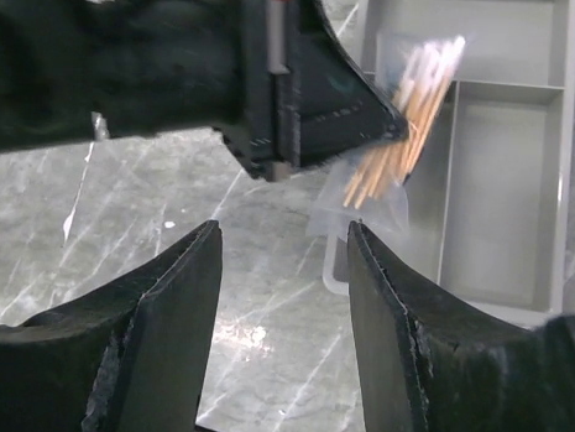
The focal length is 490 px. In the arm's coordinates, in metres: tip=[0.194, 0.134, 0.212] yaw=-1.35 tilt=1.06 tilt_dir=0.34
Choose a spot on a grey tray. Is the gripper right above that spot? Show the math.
Grey tray: at (486, 187)
Spot straight below the gripper: (353, 247)
Offset right in the picture ≈ 0.092 m
Offset up in the picture ≈ 0.041 m
Picture right, in the arm's axes = (cos(yaw), sin(yaw)) = (cos(-1.35), sin(-1.35)) = (0.219, -0.976)
Picture up, in the arm's axes = (-sin(yaw), cos(yaw)) = (0.976, 0.219)
Move = offset right × picture right + offset up × picture up = 0.092 × (0.219, -0.976) + 0.041 × (0.976, 0.219) = (0.060, -0.081) m
Target = tip + move = (0.194, 0.134) + (0.060, -0.081) = (0.254, 0.053) m
Length of the move = √(0.060² + (-0.081)²) = 0.101 m
Lined up (within 0.02 m)? 0.101 ≥ 0.02, so no
